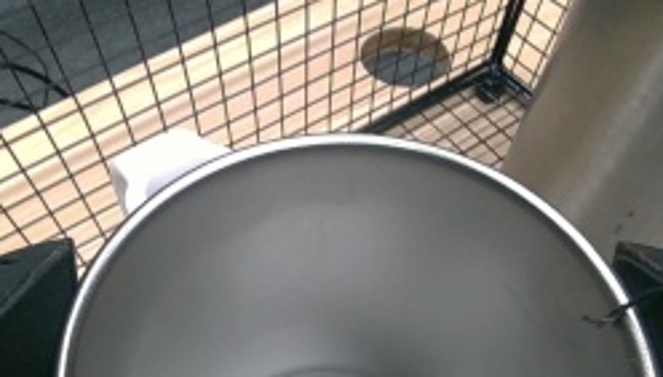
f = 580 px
point 44,153 depth: 29 centimeters
point 49,1 depth value: 138 centimeters
point 383,92 camera range: 32 centimeters
measured depth of point 28,322: 7 centimeters
true distance point 188,78 to point 44,153: 9 centimeters
depth to point 303,118: 31 centimeters
direct distance point 383,92–point 303,118: 5 centimeters
point 445,36 depth: 35 centimeters
